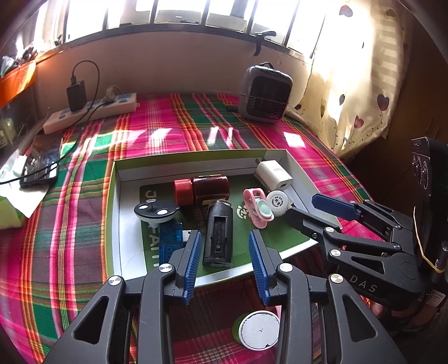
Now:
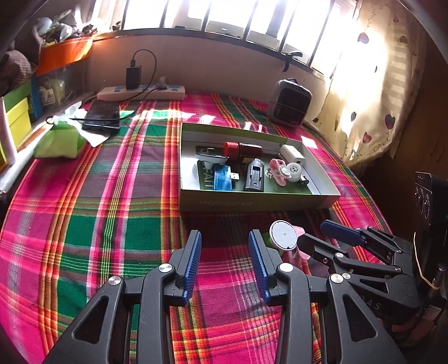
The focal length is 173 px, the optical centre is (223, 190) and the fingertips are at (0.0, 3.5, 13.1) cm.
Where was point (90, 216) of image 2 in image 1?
[46, 306]
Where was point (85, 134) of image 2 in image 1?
[21, 198]
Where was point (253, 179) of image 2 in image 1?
[215, 243]
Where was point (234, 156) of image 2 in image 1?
[189, 201]
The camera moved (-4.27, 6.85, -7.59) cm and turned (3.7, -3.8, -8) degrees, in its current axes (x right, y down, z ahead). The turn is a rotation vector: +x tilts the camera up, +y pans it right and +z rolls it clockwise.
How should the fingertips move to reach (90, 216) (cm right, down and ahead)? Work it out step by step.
Same point in image 1: (46, 306)
Lens distortion: too large to triangulate
Depth ≈ 14.9 cm
Right of the camera ≈ -14.8 cm
Down from the camera ≈ 2.9 cm
From the fingertips = (right, down, depth) - fingertips = (-14.8, 2.9, 14.9) - (0.0, 3.5, 13.1) = (-14.8, -0.6, 1.8) cm
Between the fingers? no
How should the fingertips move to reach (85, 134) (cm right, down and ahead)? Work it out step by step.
Same point in image 1: (21, 198)
Lens distortion: too large to triangulate
Depth ≈ 19.4 cm
Right of the camera ≈ -21.4 cm
Down from the camera ≈ -8.7 cm
From the fingertips = (right, down, depth) - fingertips = (-21.4, -8.7, 19.4) - (0.0, 3.5, 13.1) = (-21.4, -12.2, 6.3) cm
Between the fingers? no
